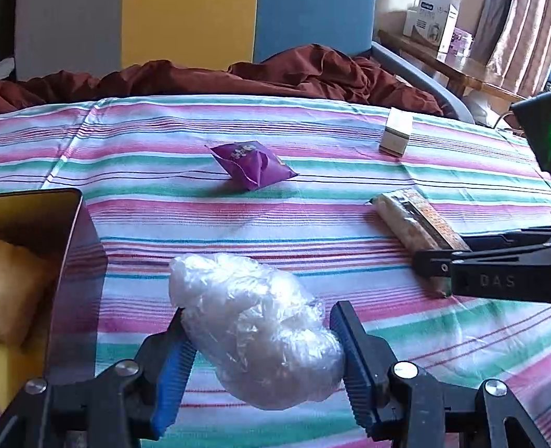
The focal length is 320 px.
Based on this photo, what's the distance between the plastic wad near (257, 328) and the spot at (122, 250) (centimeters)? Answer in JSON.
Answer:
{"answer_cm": 14.0}
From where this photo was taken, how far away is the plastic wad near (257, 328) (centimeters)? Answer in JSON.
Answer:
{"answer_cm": 9.3}
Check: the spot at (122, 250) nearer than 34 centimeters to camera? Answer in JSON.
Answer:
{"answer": true}
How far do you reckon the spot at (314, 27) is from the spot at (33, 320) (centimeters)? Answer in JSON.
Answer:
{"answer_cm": 94.9}
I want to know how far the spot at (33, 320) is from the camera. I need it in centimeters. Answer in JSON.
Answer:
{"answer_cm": 14.4}
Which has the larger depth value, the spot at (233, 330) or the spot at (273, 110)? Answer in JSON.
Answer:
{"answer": "spot at (273, 110)"}
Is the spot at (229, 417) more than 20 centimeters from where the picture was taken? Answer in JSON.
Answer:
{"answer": false}
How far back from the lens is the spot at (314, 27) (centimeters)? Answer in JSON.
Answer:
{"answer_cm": 80.3}
